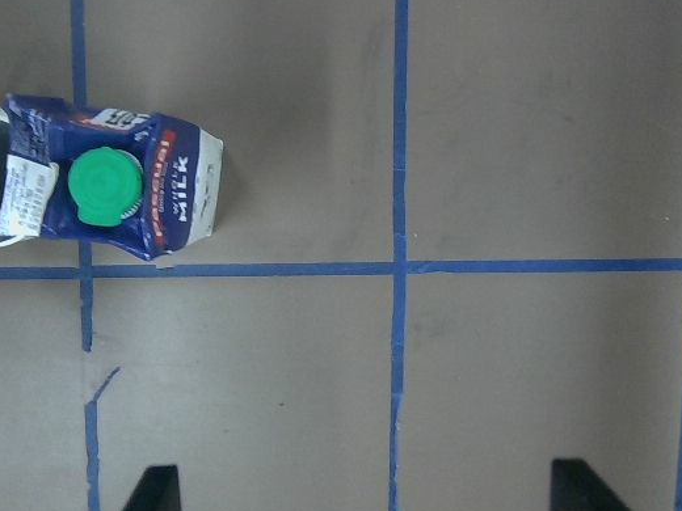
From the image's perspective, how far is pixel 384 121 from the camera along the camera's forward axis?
46.6 centimetres

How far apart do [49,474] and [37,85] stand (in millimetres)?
307

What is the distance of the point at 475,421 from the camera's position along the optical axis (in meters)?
0.496

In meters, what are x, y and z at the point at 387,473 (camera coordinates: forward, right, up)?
(0.497, 0.038, -0.177)

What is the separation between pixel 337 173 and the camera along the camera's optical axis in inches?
18.45

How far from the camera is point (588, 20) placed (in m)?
0.467

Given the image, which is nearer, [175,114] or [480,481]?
[175,114]

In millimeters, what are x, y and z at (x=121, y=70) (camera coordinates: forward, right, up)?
(451, -165, 139)

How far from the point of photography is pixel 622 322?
0.494 meters

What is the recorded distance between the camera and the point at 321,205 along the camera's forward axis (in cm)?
47.1

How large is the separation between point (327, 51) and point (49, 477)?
1.320ft

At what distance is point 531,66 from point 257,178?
0.225 m

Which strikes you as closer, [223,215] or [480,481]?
[223,215]

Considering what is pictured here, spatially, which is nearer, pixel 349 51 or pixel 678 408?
pixel 349 51

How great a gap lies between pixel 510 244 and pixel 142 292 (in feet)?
0.952

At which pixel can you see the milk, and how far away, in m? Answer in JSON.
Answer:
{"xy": [151, 190], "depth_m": 0.310}

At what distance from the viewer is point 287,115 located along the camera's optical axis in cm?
46.2

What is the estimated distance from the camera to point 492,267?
0.484 metres
